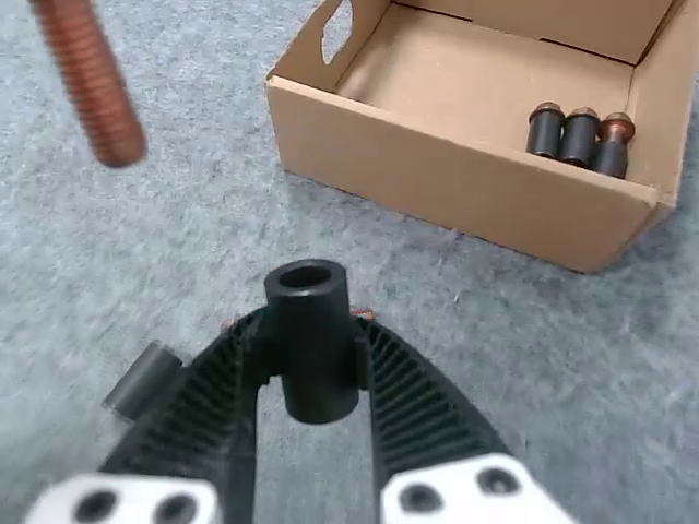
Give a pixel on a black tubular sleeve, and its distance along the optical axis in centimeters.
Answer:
(311, 344), 11.5 centimeters

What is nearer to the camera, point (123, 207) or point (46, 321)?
point (46, 321)

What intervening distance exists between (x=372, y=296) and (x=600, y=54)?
0.24m

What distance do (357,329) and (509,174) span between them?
12.4 cm

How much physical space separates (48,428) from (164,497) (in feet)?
0.61

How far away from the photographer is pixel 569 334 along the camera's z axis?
233 millimetres

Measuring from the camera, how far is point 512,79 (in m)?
0.33

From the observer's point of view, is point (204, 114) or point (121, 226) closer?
point (121, 226)

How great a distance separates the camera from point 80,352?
0.24m

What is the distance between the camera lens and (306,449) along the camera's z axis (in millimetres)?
214

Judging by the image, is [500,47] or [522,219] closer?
[522,219]

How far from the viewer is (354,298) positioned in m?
0.25

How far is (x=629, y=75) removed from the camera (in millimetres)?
326

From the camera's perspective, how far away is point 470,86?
12.87 inches

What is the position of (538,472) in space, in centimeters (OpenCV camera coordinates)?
(8.0, 8.8, 20.3)

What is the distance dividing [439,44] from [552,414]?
257 millimetres

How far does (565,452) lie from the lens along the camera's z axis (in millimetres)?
207

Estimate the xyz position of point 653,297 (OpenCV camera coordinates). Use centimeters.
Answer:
(15.1, 2.0, 24.2)
